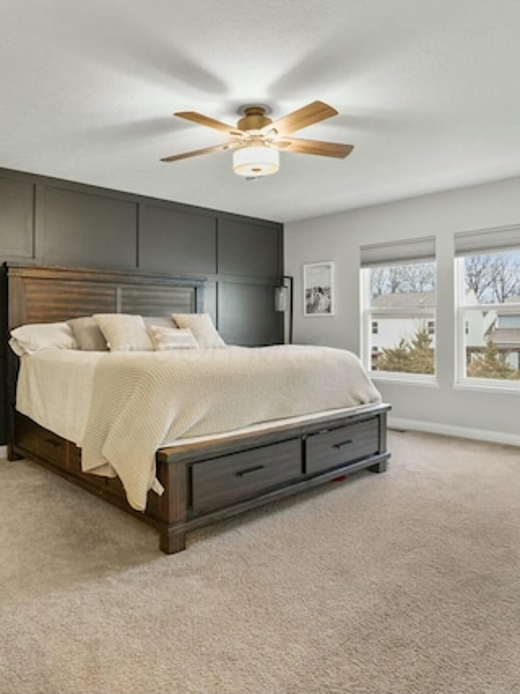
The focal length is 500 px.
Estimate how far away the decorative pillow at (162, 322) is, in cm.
451.2
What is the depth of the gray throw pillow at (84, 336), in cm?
407.0
